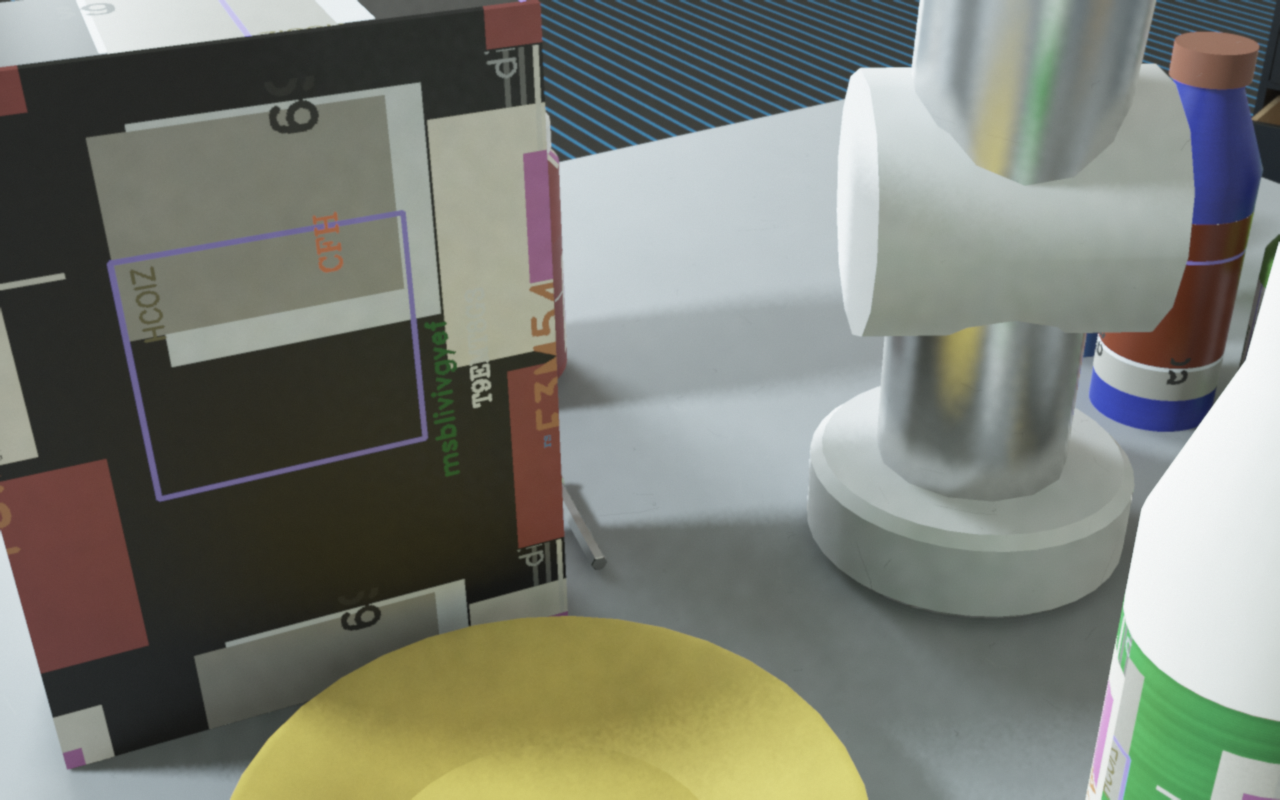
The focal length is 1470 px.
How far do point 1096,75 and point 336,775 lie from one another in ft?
0.976

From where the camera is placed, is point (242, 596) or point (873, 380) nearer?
point (242, 596)

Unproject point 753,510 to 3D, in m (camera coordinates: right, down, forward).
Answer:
(0.043, 0.042, 0.565)

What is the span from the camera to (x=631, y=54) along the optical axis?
3.858 metres

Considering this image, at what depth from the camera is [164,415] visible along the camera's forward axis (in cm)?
40.7

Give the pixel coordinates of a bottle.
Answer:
(1226, 188)

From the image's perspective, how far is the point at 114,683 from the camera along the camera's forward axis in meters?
0.440

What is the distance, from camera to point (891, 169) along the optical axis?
444mm

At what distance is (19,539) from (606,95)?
3.261 metres

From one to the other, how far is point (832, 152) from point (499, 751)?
1.776 ft

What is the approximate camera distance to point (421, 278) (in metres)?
0.420

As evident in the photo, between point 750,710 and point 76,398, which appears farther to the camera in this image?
point 750,710

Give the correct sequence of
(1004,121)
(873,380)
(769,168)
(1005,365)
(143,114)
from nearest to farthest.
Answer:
(143,114) → (1004,121) → (1005,365) → (873,380) → (769,168)

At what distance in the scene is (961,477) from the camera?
50.4cm

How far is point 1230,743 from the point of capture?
302mm

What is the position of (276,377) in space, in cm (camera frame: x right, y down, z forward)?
(-10.3, -0.6, 41.6)

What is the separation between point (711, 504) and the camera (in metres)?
0.569

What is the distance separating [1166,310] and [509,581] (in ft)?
0.747
